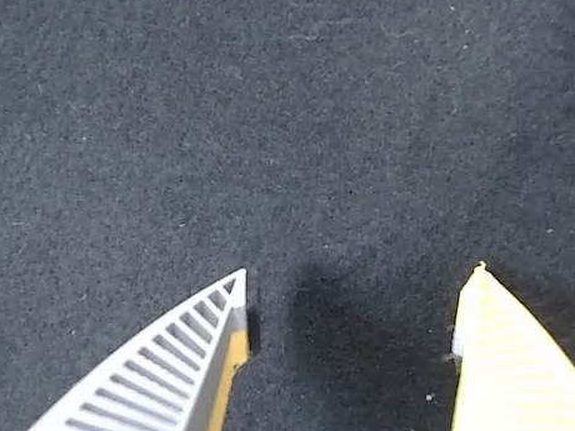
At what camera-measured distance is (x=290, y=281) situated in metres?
0.160

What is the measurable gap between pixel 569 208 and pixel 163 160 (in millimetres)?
114

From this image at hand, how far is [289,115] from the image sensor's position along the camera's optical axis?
16.2cm

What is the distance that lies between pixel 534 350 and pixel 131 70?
0.453 ft

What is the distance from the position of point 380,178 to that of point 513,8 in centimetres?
5.5

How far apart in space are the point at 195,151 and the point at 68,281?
58 millimetres

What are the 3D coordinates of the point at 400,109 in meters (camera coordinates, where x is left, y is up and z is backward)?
(-0.031, 0.029, -0.153)

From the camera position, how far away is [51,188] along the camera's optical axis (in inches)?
7.18

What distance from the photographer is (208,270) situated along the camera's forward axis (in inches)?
6.57

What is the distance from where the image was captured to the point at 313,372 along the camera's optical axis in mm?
158

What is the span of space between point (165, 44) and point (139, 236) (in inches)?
2.35

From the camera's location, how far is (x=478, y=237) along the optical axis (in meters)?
0.146

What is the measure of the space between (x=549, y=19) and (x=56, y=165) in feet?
0.492

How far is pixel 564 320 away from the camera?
0.140m

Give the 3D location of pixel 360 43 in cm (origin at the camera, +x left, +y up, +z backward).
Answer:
(-2.0, 4.8, -15.7)

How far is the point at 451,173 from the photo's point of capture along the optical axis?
149 mm

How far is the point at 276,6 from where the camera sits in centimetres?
16.4

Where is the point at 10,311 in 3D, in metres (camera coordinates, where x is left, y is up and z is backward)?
(0.089, -0.031, -0.184)
